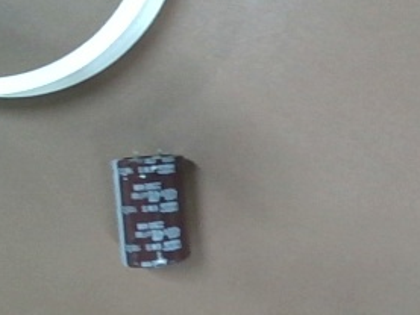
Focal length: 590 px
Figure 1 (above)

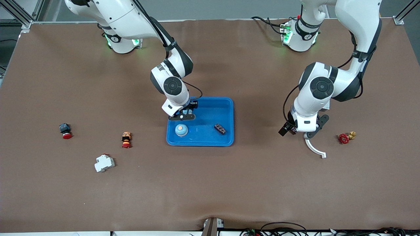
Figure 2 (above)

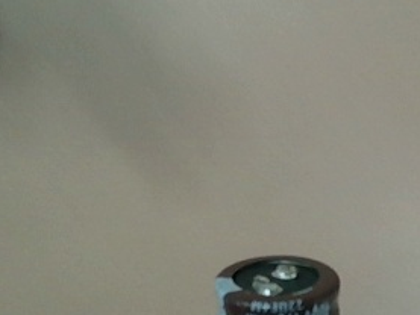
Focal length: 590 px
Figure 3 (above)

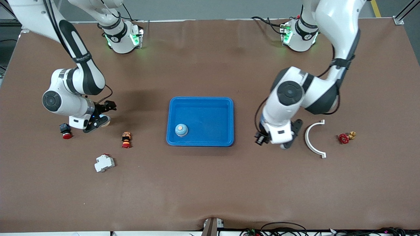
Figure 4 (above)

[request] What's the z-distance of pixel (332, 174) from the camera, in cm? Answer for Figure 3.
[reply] 32.4 cm
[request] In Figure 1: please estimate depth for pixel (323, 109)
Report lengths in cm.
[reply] 26.3 cm
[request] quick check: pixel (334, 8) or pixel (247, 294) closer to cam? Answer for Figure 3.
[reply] pixel (247, 294)
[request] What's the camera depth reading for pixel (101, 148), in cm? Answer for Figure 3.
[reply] 34.1 cm
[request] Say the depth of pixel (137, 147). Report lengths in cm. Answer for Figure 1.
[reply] 28.0 cm
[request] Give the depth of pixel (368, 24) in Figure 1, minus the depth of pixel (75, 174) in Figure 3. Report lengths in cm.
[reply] -8.8 cm
